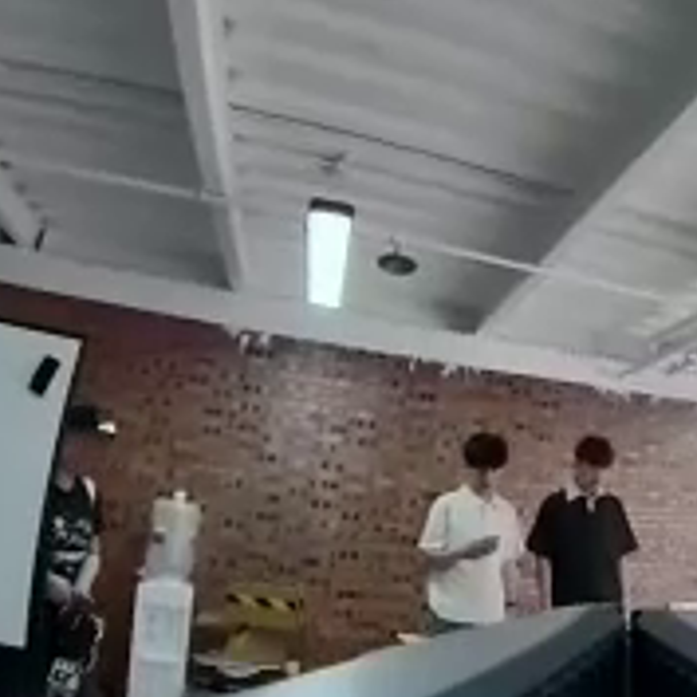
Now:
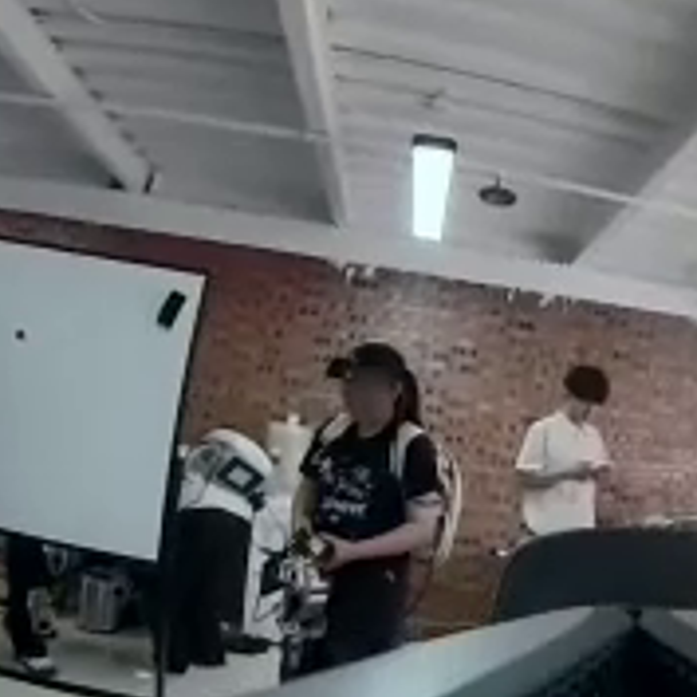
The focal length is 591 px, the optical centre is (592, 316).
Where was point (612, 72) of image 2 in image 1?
[513, 141]
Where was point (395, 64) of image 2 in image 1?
[295, 126]
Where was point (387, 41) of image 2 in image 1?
[287, 102]
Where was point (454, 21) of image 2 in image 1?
[359, 87]
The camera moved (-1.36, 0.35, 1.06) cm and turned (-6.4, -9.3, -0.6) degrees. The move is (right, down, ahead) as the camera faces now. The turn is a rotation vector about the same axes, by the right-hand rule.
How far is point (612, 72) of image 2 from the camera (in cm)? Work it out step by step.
Same point in image 1: (513, 141)
Lens distortion: too large to triangulate
Depth: about 281.9 cm
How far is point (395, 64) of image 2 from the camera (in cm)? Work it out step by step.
Same point in image 1: (295, 126)
Lens distortion: too large to triangulate
Depth: about 277.1 cm
